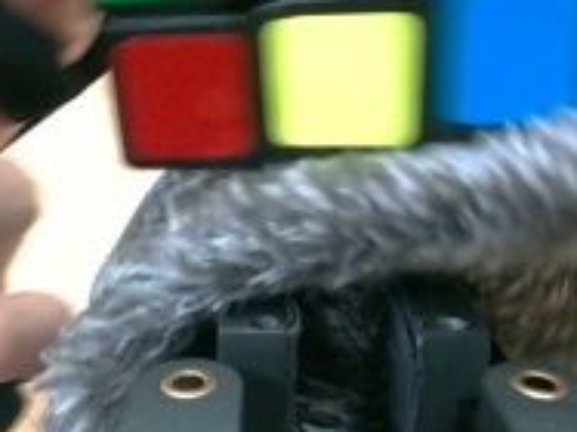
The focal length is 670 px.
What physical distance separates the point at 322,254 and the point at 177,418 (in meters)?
0.026

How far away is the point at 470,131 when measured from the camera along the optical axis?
0.098m

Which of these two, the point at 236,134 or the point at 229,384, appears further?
the point at 236,134

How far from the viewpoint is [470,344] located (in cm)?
7.4

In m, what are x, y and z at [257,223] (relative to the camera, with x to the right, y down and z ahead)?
(-0.004, 0.001, 0.081)

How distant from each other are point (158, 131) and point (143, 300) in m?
0.026

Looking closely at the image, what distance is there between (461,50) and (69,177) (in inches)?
13.07

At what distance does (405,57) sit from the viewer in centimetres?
9.7

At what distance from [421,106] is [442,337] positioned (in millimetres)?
39

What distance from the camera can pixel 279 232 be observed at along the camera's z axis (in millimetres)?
80

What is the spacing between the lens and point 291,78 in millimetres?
100

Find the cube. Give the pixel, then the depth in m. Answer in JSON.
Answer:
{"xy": [344, 7], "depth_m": 0.095}

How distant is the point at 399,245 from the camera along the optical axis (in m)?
0.079

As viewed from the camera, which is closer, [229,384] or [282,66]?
[229,384]

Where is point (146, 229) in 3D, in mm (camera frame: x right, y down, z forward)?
(-19, 2, 88)

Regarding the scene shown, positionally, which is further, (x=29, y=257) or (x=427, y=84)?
(x=29, y=257)

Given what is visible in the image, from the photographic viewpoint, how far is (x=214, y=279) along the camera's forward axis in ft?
0.269

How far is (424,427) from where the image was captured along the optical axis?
76mm

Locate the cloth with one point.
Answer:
(479, 223)
